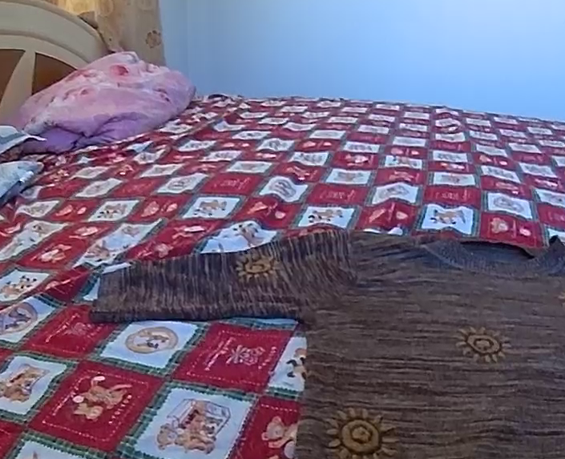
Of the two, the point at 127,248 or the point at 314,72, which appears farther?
the point at 314,72

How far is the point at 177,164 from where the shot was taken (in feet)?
3.379

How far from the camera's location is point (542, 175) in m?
0.939

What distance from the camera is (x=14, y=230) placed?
793 mm

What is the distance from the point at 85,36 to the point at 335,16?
1269mm

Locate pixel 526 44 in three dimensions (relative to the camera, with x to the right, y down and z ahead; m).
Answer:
(1.166, -1.021, 2.181)

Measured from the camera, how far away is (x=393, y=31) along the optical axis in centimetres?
234.8

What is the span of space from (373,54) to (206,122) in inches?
52.97

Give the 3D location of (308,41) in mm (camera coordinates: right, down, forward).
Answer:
(102, -1006, 2474)

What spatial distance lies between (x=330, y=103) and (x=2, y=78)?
1.090 meters

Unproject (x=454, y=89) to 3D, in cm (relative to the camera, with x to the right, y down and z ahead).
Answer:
(84.0, -76.1, 237.0)

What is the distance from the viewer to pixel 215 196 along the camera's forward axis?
836mm

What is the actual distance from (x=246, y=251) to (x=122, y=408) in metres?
0.287

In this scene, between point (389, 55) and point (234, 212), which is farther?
point (389, 55)

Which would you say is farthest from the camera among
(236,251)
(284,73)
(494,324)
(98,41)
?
(284,73)

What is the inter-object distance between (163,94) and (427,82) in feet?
4.709

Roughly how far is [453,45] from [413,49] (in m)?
0.204

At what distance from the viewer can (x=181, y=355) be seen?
1.464 feet

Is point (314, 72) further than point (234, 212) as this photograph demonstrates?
Yes

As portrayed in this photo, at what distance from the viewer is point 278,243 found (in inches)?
25.05

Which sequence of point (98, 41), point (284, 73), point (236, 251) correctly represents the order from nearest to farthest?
1. point (236, 251)
2. point (98, 41)
3. point (284, 73)

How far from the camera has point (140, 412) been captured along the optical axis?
37.6 centimetres

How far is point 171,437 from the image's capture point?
1.161 ft
